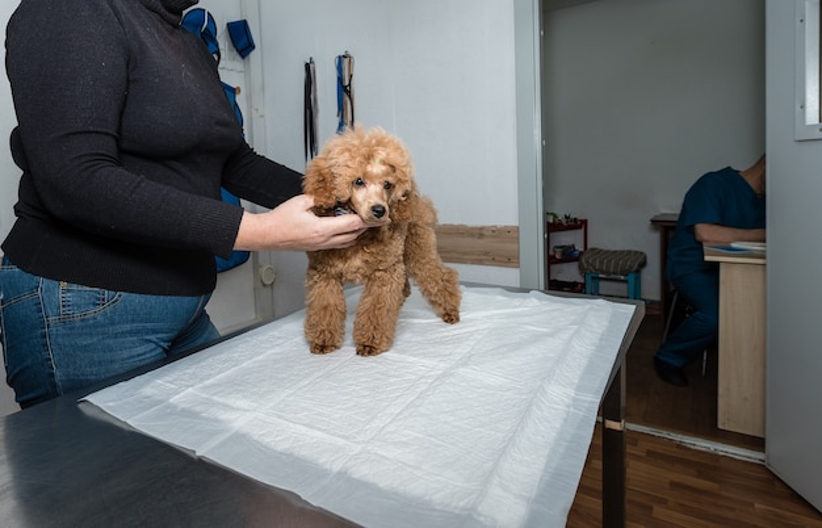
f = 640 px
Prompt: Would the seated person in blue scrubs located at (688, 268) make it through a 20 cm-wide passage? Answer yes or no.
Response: No

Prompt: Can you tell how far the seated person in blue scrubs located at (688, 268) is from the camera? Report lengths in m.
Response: 2.644 m from the camera.

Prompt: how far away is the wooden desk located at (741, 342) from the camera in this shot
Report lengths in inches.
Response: Close to 86.9 in.

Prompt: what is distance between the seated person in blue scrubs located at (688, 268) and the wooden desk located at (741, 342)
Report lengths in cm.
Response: I'd say 50.4 cm.

